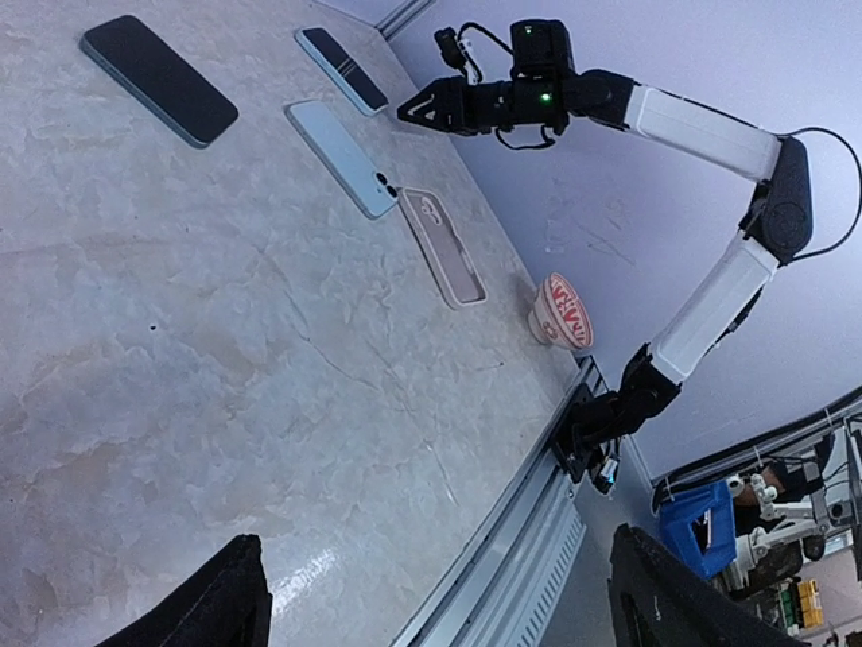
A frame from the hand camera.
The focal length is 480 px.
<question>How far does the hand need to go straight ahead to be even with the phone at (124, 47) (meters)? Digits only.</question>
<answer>0.280</answer>
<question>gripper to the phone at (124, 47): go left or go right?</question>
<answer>left</answer>
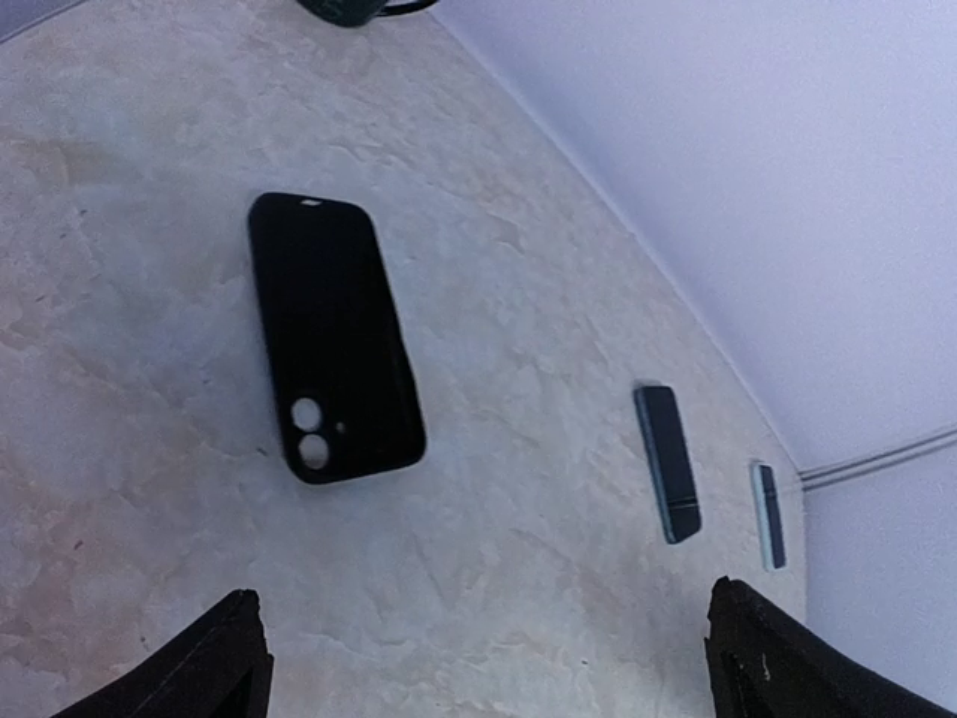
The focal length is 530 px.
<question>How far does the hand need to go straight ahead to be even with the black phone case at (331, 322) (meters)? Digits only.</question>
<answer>0.179</answer>
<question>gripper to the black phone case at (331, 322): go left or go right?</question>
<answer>left</answer>
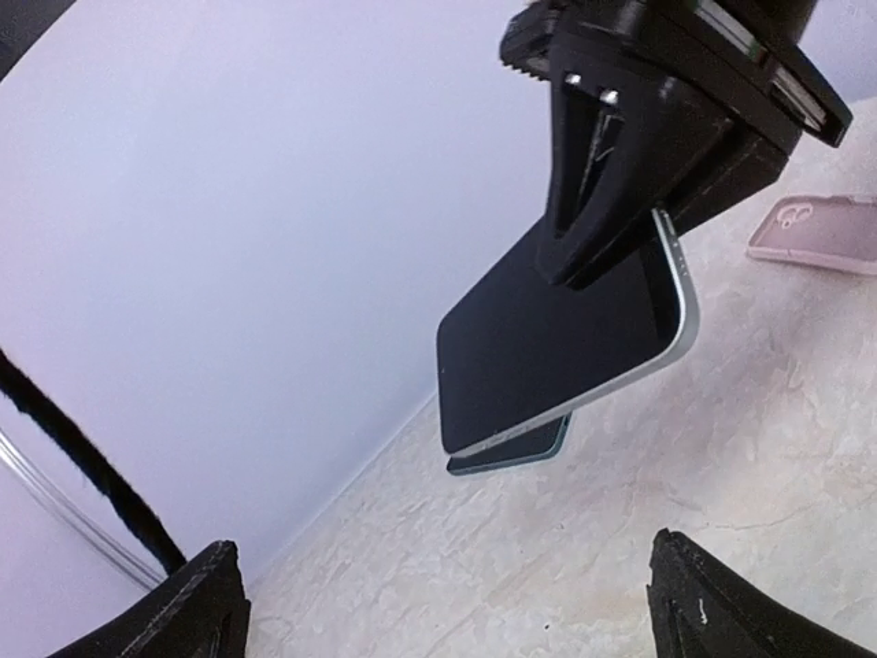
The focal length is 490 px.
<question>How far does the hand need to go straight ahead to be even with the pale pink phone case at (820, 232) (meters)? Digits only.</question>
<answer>0.237</answer>
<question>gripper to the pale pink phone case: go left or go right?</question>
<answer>right</answer>
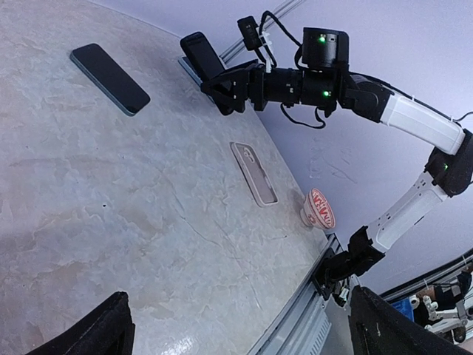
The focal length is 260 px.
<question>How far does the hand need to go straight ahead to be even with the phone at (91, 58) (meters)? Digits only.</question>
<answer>0.318</answer>
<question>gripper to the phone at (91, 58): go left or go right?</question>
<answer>left</answer>
